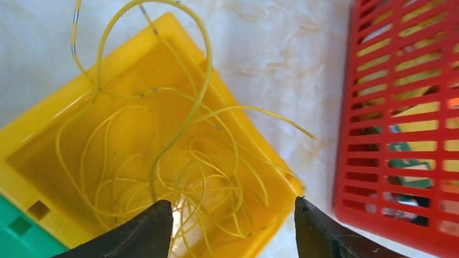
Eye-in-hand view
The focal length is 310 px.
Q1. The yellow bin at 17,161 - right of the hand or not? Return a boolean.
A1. false

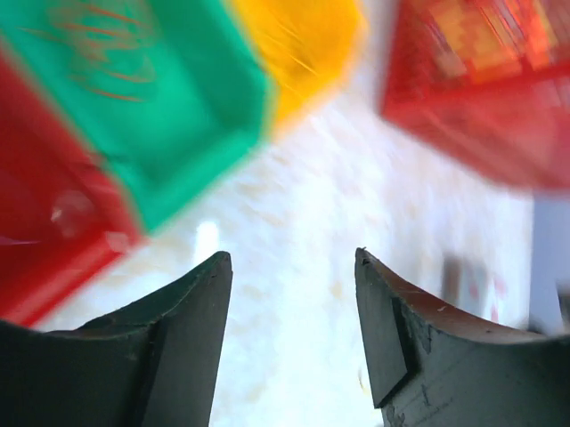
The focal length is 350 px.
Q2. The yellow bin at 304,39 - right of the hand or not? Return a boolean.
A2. true

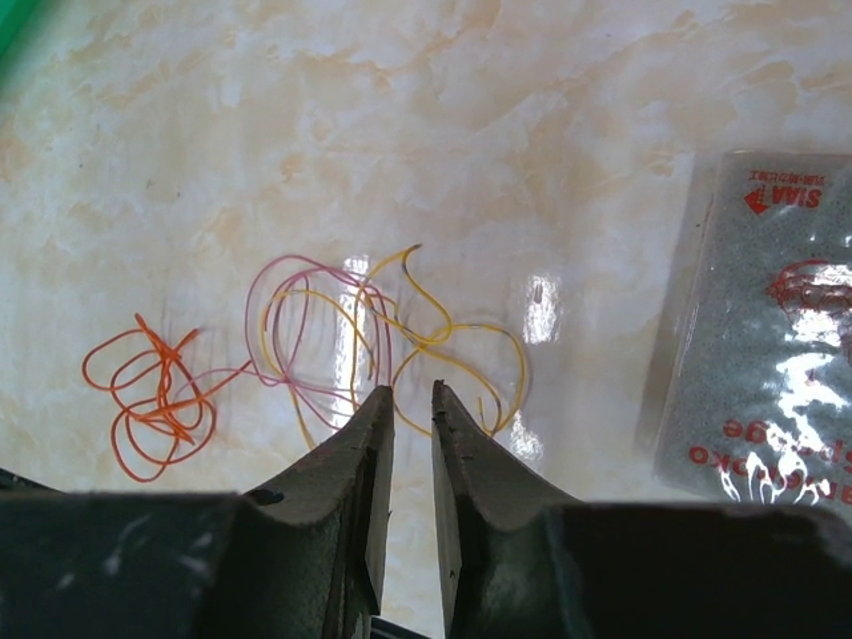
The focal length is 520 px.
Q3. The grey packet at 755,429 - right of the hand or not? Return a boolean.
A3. true

